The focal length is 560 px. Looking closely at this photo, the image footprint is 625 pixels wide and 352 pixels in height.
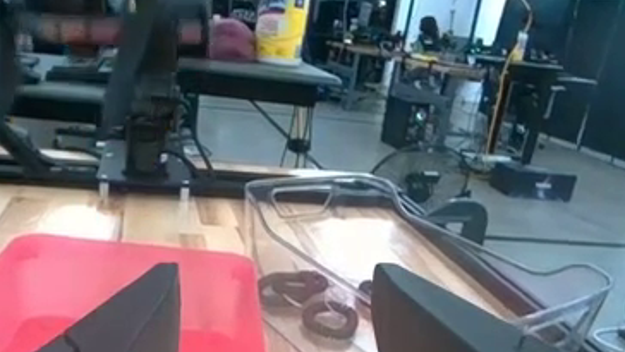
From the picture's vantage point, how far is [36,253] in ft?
1.350

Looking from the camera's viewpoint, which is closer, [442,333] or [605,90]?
[442,333]

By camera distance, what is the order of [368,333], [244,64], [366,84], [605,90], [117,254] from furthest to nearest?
[366,84] > [605,90] > [244,64] > [368,333] > [117,254]

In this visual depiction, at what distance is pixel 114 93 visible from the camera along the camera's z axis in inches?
12.63

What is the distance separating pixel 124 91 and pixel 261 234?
1.170 feet

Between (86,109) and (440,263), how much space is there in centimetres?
71.1

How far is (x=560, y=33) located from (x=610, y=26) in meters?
0.328

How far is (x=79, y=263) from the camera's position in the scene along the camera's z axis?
42.2cm

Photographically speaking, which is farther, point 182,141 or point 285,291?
point 182,141

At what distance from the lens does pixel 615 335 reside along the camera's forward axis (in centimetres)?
249.2

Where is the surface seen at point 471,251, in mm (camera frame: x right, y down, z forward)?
(181, 89, 680)

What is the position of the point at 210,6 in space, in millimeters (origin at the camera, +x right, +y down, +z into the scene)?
(-67, -110, 358)

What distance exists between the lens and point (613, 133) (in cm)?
459.8

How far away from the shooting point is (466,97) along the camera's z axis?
473.5 centimetres

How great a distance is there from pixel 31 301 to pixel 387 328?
405 millimetres

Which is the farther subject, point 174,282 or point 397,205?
point 397,205

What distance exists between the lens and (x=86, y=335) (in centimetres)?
6.9

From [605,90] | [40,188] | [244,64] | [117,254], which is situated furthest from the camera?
[605,90]

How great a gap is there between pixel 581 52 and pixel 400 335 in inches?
202.47

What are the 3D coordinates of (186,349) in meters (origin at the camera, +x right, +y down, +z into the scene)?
(-0.098, 0.134, 0.416)

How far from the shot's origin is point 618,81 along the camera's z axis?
457.3 cm

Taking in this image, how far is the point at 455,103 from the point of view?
474.2 cm

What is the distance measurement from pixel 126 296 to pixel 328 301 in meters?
0.439
